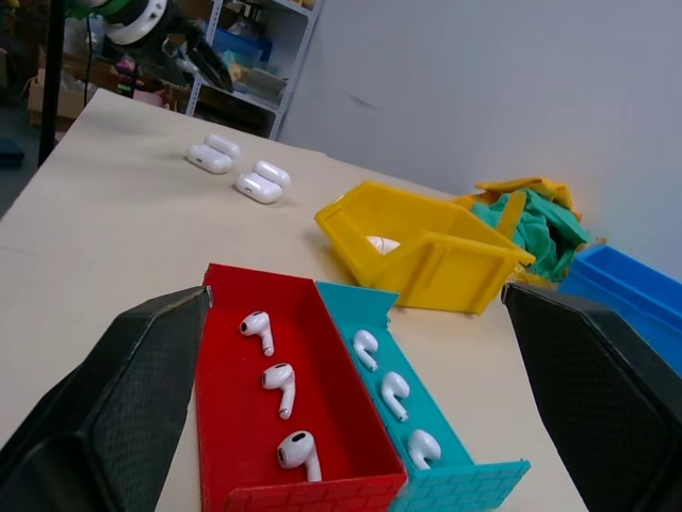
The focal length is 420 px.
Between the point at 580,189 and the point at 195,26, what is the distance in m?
0.73

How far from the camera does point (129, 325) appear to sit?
7.0cm

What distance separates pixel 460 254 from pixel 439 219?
0.13 m

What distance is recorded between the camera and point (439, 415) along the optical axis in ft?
0.89

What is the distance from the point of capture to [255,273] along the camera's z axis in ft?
0.91

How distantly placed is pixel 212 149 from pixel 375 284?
304 millimetres

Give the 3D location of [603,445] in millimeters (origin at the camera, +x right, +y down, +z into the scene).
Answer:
(42, 30, 66)

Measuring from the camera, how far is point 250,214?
17.96 inches

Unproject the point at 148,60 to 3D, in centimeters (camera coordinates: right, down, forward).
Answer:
(-20.3, -21.2, 45.1)

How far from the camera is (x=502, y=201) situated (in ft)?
2.50

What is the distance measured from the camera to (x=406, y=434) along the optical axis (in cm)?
24.4

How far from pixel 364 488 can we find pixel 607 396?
13.0 centimetres

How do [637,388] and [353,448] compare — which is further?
[353,448]

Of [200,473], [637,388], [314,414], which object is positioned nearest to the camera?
[637,388]

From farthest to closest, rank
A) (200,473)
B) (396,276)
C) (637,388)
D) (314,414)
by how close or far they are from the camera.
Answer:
(396,276) → (314,414) → (200,473) → (637,388)

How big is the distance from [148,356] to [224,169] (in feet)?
1.60

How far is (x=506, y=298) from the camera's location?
10.2 cm

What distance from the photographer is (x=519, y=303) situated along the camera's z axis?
0.10 metres

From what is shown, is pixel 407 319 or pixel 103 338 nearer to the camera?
pixel 103 338

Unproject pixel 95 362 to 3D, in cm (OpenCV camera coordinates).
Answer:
(-3.6, 1.6, 6.2)

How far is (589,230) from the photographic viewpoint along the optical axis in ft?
2.58

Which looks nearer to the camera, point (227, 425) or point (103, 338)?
point (103, 338)
